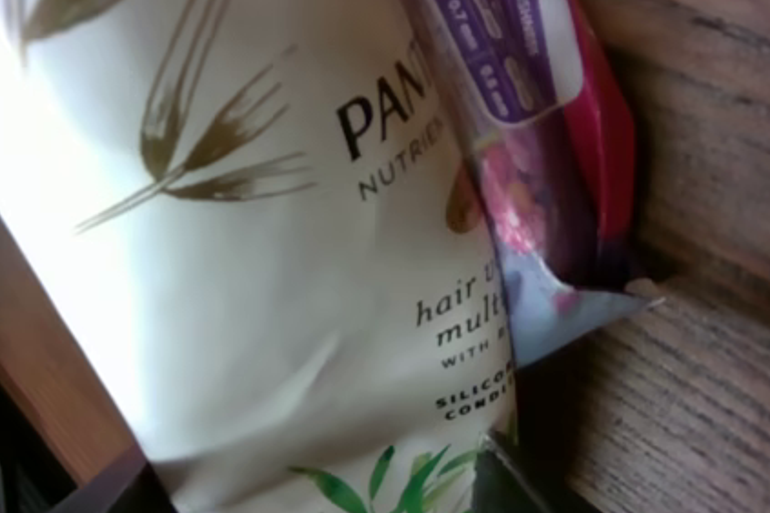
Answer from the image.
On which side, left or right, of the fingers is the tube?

Left.

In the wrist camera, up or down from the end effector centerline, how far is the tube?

4.1 centimetres up.

